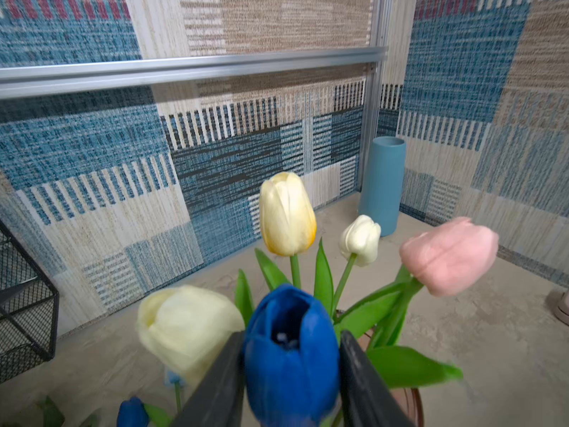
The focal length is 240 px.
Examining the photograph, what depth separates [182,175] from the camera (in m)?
0.485

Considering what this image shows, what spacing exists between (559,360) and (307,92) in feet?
2.094

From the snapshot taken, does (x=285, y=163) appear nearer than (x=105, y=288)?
No

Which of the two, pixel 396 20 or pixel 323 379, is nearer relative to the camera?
pixel 323 379

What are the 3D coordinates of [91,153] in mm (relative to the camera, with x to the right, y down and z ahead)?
(-308, -90, 389)

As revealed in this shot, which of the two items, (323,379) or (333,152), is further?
(333,152)

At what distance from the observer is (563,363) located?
1.140ft

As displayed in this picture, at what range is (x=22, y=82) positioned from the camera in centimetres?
28.7

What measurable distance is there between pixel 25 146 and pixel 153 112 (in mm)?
172

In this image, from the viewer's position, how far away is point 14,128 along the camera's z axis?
1.081 feet

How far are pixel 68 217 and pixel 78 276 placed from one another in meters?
0.108

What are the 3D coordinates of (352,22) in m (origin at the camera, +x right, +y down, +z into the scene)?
(0.168, -0.436, 0.566)

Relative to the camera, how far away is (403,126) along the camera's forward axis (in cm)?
66.0

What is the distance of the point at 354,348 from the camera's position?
0.080 meters

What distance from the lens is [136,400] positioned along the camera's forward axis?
0.329m

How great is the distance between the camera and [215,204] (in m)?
0.551

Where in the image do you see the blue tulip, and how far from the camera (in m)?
[290,355], 0.072 m

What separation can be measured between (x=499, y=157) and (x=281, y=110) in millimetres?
494
